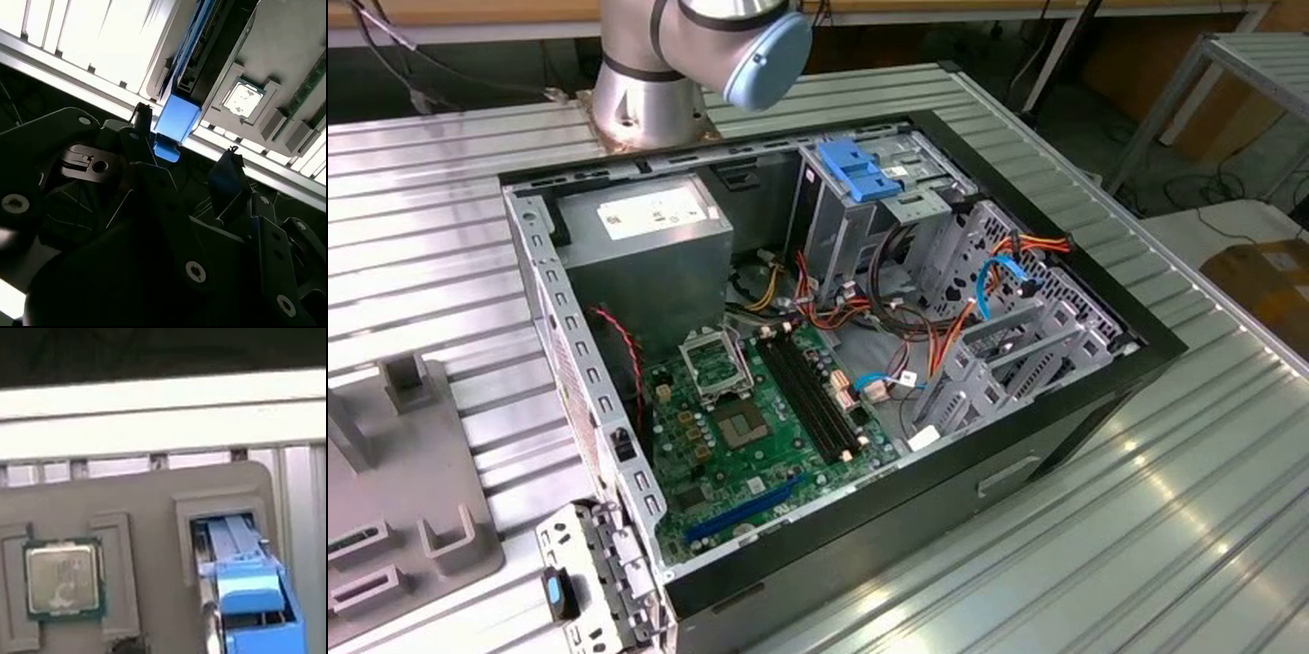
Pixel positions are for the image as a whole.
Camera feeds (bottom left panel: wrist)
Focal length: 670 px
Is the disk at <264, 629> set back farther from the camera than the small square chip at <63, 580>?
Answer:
No
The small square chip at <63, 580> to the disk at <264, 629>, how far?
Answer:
Around 15.8 cm
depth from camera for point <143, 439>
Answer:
Around 33.0 cm
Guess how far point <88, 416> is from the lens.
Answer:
Around 33.1 cm
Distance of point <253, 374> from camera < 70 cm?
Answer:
Yes
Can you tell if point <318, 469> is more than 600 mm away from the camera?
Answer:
No
